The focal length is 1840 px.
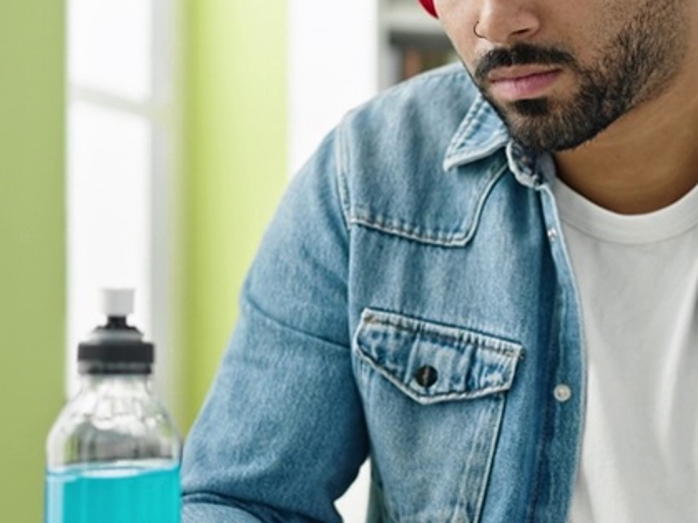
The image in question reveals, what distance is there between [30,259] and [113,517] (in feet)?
3.46

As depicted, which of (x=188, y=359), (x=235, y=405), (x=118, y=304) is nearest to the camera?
(x=118, y=304)

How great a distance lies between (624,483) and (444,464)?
14cm

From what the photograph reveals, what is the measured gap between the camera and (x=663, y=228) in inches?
57.9

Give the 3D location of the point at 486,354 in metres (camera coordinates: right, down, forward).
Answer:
(0.11, 0.07, 1.43)

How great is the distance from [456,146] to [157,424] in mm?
592

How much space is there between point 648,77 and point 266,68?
63.7 inches

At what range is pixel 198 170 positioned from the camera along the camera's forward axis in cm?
305

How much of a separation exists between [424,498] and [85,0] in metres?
1.41

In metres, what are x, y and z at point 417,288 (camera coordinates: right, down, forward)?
(0.05, 0.02, 1.46)

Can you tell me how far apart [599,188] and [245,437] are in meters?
0.36

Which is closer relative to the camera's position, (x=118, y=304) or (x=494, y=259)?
(x=118, y=304)

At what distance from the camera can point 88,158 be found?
2.67 meters

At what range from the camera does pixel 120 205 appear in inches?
111

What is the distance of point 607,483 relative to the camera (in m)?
1.41

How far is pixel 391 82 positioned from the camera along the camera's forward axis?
303cm

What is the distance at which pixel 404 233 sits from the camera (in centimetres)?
148

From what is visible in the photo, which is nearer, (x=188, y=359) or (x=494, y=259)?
(x=494, y=259)

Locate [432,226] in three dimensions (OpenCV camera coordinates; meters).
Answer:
(0.07, -0.03, 1.48)

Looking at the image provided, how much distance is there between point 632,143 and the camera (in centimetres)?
148

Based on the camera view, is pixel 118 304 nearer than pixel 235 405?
Yes

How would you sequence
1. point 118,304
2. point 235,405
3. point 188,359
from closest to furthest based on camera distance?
point 118,304 < point 235,405 < point 188,359

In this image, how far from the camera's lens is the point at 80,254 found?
263cm
